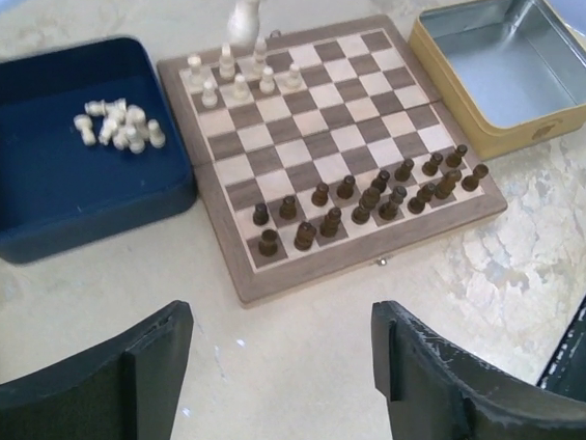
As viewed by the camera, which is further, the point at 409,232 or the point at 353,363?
the point at 409,232

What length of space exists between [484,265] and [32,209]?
447mm

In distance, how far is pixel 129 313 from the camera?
39.6 centimetres

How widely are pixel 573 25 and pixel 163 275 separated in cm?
68.9

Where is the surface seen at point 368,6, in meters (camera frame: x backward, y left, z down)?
(-0.599, -0.102, -0.284)

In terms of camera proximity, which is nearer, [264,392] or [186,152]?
[264,392]

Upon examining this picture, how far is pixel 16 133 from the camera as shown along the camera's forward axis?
465mm

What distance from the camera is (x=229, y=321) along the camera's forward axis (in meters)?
0.40

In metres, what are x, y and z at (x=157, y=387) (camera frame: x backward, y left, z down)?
(-0.112, 0.034, 0.042)

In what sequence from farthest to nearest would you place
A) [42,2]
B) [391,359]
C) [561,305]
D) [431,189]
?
[42,2] → [561,305] → [431,189] → [391,359]

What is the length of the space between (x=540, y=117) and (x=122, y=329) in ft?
1.53

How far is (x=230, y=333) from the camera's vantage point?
396 mm

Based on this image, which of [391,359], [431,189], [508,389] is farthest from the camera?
[431,189]

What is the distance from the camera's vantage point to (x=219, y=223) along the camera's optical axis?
41.4cm

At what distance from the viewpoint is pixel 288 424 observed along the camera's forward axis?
0.37 meters

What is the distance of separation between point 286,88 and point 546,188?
31.3 centimetres

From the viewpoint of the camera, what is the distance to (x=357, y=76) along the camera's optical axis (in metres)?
0.51

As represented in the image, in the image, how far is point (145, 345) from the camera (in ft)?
0.34

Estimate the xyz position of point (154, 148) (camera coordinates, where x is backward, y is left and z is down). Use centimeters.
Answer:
(-47.0, 14.4, -7.3)

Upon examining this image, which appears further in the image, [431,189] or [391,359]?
[431,189]

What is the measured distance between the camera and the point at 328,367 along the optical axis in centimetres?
38.9

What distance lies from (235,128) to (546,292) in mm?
357

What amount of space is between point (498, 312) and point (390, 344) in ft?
1.14
